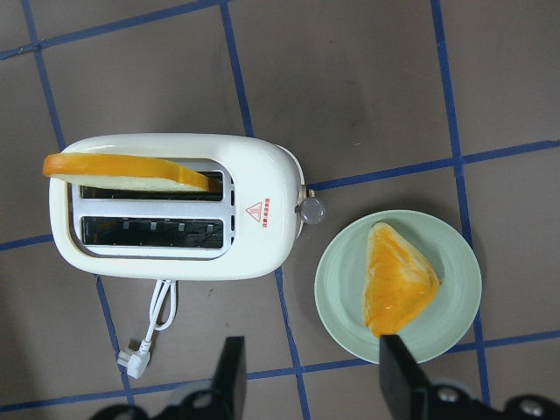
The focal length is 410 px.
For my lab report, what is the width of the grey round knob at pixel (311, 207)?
The grey round knob at pixel (311, 207): about 0.9 in.
